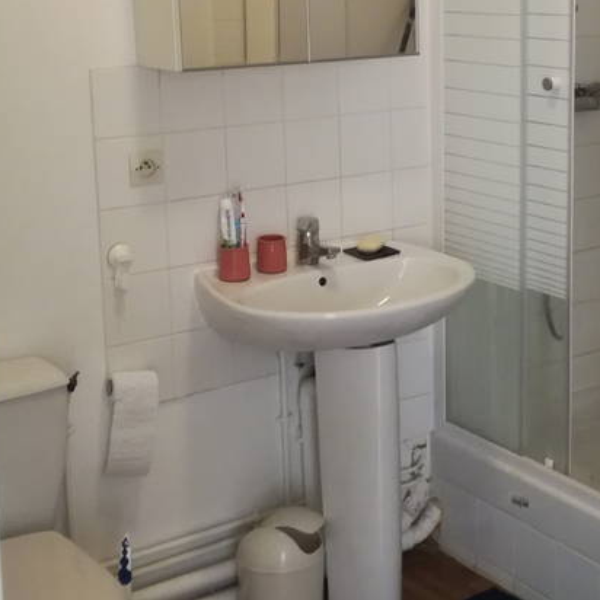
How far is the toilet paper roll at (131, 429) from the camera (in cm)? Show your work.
Edges: (134, 369), (129, 476)
Physical size ≈ 23.0 cm
Size in the image = √((134 − 129)² + (476 − 369)²) = 107 px
Focal length ≈ 1200 px
Depth = focal length × physical size / size in the image = 1200 × 23.0 / 107 = 257.9 cm
